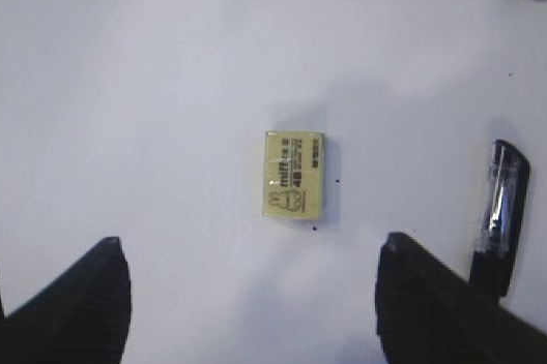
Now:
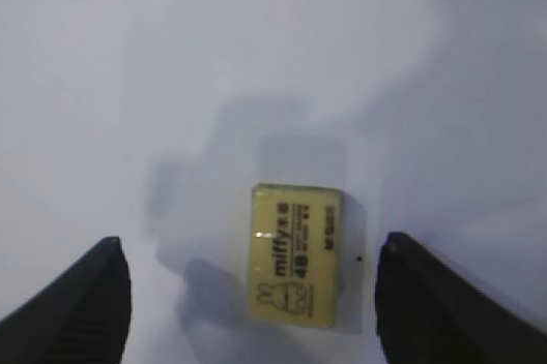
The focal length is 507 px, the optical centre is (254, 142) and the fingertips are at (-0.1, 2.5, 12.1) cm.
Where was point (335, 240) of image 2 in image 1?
[319, 162]
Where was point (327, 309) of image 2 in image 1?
[314, 207]
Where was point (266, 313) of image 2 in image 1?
[275, 211]
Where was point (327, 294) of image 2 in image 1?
[314, 196]
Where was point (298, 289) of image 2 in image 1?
[295, 194]
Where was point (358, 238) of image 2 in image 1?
[337, 166]
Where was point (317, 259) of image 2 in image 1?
[307, 173]
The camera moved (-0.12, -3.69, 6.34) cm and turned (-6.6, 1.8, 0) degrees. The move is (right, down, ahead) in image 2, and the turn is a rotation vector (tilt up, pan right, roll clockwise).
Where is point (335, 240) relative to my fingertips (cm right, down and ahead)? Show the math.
In image 1: (319, 162)
Lens distortion: small
With the camera's turn undone = (319, 162) rotated by (6.6, -1.8, 0) degrees = (303, 104)
Parallax in y = 104 - 240 = -136 px
Pixels from centre = 104 - 142 = -38 px
Depth = (focal length * move down - pixels from centre * move ahead) / parallax = (507 * (-3.69) - (-38) * 6.34) / (-136) = (-1870.83 - (-240.92)) / (-136) = -1629.91 / (-136) = 12.0 cm
Right of the camera = (x - centre x) * depth / focal length = (335 - 254) * 12.0 / 507 = 1.9 cm
Down from the camera = (y - centre y) * depth / focal length = (240 - 142) * 12.0 / 507 = 2.3 cm
From the fingertips = (right, down, depth) - fingertips = (1.9, 2.3, 12.0) - (-0.1, 2.5, 12.1) = (2.0, -0.2, -0.1) cm
If I closed now, would that point be between the fingertips? maybe
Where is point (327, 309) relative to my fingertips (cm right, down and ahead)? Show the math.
In image 1: (314, 207)
Lens distortion: small
With the camera's turn undone = (314, 207) rotated by (6.6, -1.8, 0) degrees = (297, 148)
Parallax in y = 148 - 309 = -161 px
Pixels from centre = 148 - 142 = 6 px
Depth = (focal length * move down - pixels from centre * move ahead) / parallax = (507 * (-3.69) - 6 * 6.34) / (-161) = (-1870.83 - 38.04) / (-161) = -1908.87 / (-161) = 11.9 cm
Right of the camera = (x - centre x) * depth / focal length = (327 - 254) * 11.9 / 507 = 1.7 cm
Down from the camera = (y - centre y) * depth / focal length = (309 - 142) * 11.9 / 507 = 3.9 cm
From the fingertips = (right, down, depth) - fingertips = (1.7, 3.9, 11.9) - (-0.1, 2.5, 12.1) = (1.8, 1.4, -0.2) cm
If I closed now, would that point be between the fingertips? maybe
